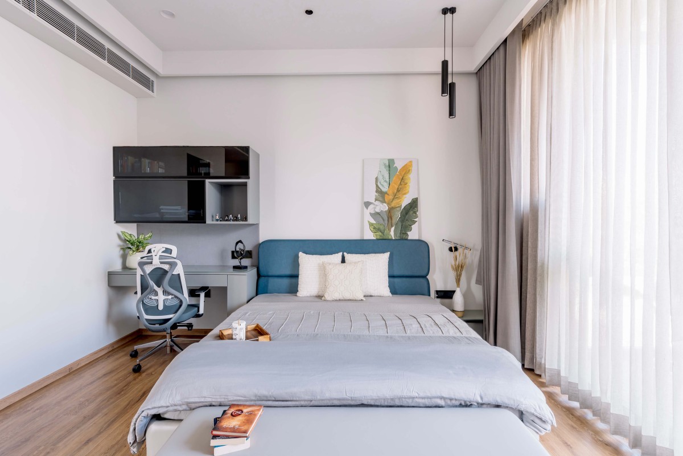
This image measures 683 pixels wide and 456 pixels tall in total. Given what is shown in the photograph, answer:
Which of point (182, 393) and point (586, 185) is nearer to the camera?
point (182, 393)

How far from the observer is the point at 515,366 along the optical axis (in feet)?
5.56

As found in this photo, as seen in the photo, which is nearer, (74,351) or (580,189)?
(580,189)

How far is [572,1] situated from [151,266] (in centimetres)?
356

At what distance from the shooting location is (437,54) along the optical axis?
11.7 ft

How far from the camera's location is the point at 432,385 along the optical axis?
1.52m

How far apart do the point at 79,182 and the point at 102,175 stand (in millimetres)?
285

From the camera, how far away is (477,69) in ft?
11.7

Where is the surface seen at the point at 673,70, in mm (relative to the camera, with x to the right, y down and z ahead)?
(1439, -682, 1562)

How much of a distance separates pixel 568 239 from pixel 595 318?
53cm

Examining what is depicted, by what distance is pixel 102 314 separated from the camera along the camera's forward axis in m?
3.31

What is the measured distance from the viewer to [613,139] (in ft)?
6.55

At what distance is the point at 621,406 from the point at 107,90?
4.54m

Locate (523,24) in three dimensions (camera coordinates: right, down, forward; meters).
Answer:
(1.45, -1.62, 2.87)

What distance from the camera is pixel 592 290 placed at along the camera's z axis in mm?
2146

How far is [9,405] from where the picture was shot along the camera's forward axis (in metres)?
2.38

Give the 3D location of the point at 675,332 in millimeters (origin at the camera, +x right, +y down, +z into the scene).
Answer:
(1439, 450, 1555)

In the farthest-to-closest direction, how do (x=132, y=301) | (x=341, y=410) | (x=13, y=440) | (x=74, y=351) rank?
(x=132, y=301) → (x=74, y=351) → (x=13, y=440) → (x=341, y=410)

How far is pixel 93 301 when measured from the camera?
10.5 feet

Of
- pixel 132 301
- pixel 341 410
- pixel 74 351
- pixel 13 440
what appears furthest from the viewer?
pixel 132 301

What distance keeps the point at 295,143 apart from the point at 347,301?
1726 millimetres

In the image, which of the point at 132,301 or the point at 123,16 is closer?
the point at 123,16

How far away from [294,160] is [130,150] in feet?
5.14
